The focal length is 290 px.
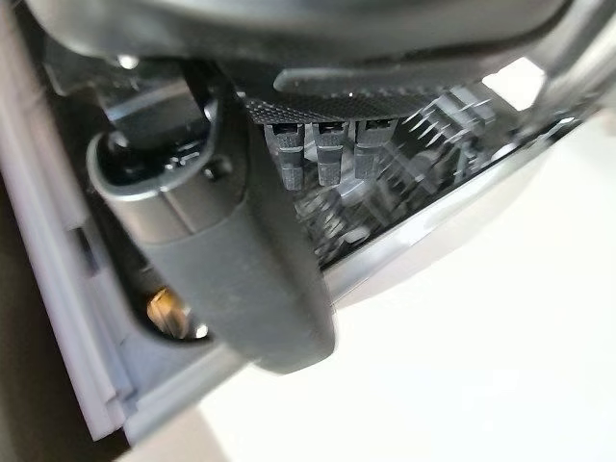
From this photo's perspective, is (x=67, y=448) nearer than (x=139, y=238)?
No

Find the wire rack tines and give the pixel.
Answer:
[433, 144]

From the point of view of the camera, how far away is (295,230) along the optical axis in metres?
0.080

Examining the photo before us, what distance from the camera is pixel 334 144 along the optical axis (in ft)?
0.504

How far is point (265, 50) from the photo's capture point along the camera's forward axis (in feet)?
0.175

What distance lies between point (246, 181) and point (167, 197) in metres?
0.016

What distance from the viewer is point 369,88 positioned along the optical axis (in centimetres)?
6.2

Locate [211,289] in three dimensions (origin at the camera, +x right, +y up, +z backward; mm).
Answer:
(-20, -10, -61)

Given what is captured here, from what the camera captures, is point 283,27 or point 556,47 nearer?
point 283,27

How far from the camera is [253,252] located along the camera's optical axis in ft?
0.197

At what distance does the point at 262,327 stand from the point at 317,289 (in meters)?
0.026

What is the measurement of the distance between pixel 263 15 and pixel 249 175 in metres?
0.028

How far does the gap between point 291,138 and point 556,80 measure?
106mm

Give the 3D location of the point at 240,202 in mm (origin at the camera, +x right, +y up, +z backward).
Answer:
(-14, 8, -61)

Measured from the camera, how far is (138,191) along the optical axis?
0.054 m

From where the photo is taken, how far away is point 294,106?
0.253 feet

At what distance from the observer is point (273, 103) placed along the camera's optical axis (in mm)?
74
